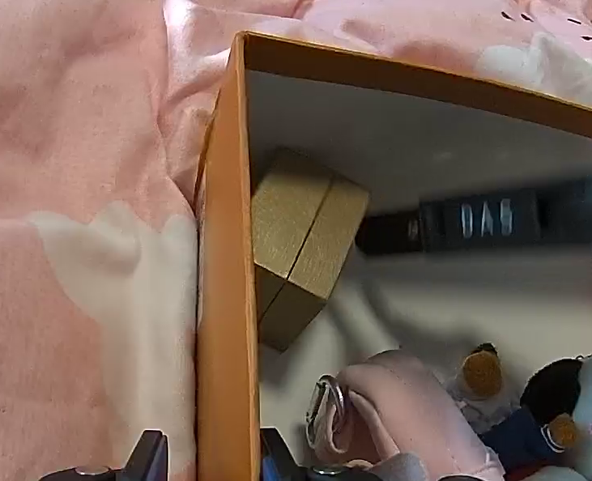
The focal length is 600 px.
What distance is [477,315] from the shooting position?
305 millimetres

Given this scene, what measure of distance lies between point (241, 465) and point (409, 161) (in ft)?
0.559

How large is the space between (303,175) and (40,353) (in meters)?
0.135

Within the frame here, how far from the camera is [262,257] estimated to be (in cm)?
22.5

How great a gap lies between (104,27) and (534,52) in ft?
0.940

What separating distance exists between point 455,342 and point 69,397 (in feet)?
0.646

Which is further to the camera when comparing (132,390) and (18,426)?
(132,390)

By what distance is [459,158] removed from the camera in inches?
10.44

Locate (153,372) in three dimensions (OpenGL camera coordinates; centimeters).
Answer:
(-5.1, -4.7, -20.8)

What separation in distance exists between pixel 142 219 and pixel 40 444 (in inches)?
4.81

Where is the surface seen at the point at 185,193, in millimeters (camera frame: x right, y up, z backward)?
(-49, 21, -265)

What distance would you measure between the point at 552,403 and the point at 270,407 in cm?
12.8

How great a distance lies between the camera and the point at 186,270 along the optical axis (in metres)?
0.240

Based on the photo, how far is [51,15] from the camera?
244 millimetres

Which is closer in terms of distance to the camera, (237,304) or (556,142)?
(237,304)

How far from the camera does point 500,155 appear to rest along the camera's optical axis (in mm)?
264

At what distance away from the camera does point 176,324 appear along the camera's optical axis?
224 millimetres

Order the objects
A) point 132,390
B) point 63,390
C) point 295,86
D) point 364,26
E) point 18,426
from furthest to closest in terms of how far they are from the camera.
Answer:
point 364,26 > point 295,86 > point 132,390 > point 63,390 > point 18,426

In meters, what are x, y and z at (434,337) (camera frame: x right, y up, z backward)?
(0.069, -0.046, -0.289)

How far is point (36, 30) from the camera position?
0.234 metres

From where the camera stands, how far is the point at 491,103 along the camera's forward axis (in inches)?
9.21

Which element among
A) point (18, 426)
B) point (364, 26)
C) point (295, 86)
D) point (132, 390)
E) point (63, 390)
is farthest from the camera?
point (364, 26)

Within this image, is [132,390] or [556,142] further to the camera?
[556,142]
